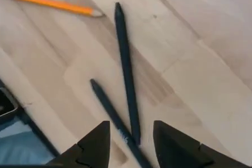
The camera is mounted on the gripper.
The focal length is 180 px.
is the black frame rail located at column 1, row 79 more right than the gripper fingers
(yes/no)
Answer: no
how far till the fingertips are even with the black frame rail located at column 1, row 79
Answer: Approx. 17.3 centimetres.
